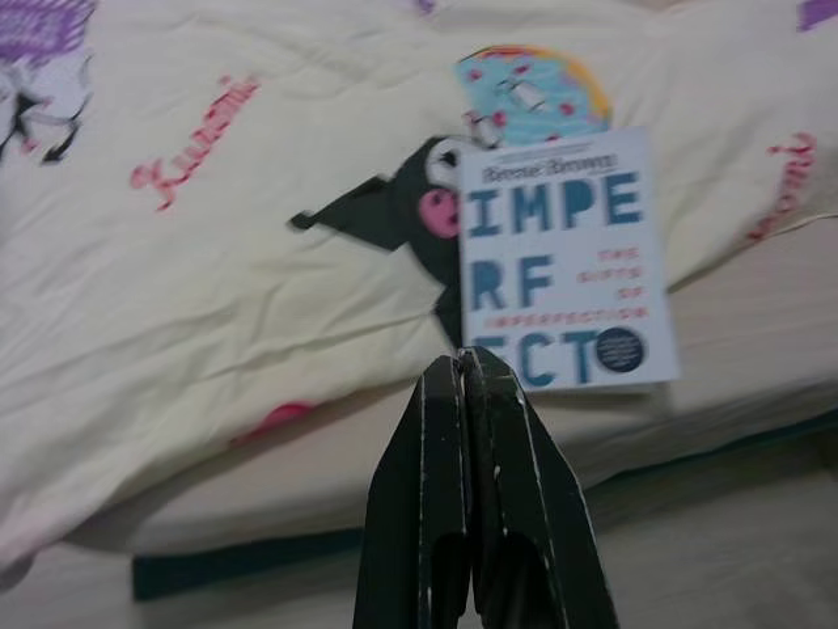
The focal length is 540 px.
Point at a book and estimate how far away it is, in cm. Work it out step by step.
Position in the image: (563, 285)
Endpoints: (462, 278), (660, 253)
Size in the image = √((660 - 462)² + (278 - 253)²) = 200 px
Physical size ≈ 14.3 cm
Depth = focal length × physical size / size in the image = 540 × 14.3 / 200 = 38.6 cm
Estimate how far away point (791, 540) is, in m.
0.822
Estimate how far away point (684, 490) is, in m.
0.834
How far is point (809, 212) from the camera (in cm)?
47.2
